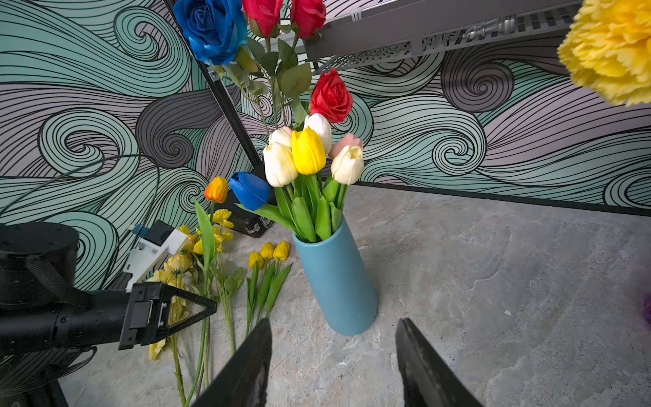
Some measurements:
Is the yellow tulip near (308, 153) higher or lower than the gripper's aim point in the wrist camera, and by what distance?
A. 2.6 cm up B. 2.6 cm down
A. 2.6 cm up
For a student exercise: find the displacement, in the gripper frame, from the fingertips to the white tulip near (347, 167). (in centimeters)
1.4 cm right, then 1.5 cm up, then 15.5 cm forward
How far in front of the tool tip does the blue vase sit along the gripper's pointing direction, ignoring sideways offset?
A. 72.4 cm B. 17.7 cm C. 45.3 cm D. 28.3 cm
B. 17.7 cm
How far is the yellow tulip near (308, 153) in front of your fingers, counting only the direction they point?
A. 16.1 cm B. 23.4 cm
A. 16.1 cm
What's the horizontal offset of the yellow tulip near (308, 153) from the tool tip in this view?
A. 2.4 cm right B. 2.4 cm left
B. 2.4 cm left
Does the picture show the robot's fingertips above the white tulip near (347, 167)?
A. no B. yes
A. no
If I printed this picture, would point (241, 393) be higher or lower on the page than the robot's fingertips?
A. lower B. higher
A. lower
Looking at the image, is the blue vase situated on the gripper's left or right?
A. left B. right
B. right
